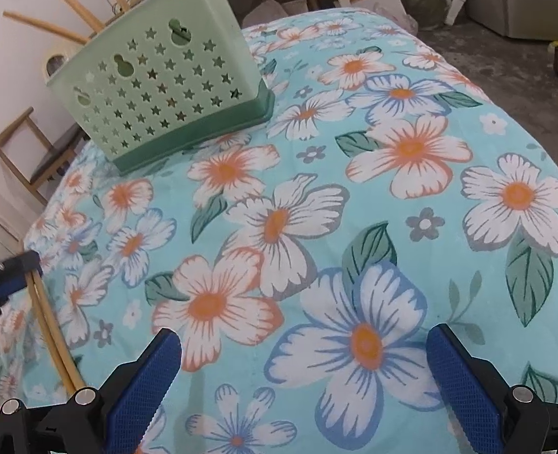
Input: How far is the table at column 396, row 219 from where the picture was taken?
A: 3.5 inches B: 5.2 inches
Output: B
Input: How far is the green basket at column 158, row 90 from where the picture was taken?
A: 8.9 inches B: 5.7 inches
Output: A
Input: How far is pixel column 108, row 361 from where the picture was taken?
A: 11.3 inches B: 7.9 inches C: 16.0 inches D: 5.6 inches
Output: D
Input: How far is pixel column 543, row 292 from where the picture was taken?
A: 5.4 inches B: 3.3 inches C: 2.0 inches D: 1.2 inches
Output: B
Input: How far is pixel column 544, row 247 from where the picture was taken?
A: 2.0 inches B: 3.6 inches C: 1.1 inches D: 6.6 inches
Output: B
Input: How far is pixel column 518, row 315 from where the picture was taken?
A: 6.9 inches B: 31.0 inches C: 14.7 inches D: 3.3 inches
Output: D
